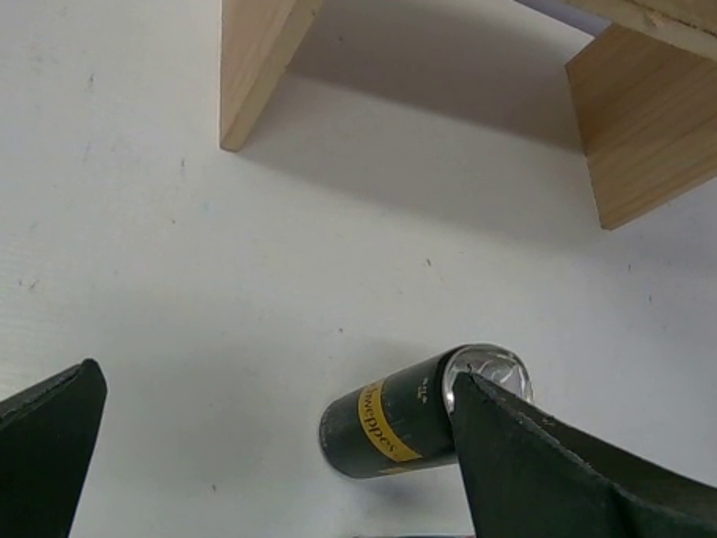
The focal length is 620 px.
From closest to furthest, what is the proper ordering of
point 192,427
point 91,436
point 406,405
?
point 91,436
point 406,405
point 192,427

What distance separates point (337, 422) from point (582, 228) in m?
0.349

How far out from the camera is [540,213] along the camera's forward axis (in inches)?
23.29

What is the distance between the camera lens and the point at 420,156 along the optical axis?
54.6 cm

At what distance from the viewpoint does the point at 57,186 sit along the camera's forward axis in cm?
38.3

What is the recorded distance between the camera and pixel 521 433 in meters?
0.106

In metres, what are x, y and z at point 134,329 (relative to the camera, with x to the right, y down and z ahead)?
(-0.140, 0.038, 0.372)

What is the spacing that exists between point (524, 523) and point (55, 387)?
92 millimetres

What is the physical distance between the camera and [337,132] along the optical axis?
1.676 ft

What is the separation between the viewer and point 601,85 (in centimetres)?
65.5

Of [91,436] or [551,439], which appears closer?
[551,439]

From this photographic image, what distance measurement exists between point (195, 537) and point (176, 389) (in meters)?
0.089

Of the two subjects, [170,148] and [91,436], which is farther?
[170,148]

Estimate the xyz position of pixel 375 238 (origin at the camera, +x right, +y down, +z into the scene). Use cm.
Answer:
(1.2, -2.3, 48.9)

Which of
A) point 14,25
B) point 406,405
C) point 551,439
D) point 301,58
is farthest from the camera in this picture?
point 301,58

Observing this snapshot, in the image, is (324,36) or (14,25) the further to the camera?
(324,36)

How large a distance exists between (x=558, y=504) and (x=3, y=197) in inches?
14.88

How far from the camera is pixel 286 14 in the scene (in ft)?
1.141

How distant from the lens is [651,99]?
0.600m

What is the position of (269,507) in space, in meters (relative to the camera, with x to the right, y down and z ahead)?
(-0.055, 0.148, 0.371)

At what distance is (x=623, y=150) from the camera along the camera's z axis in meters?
0.621

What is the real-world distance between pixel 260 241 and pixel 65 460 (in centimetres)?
32.5

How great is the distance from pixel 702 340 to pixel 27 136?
24.69 inches
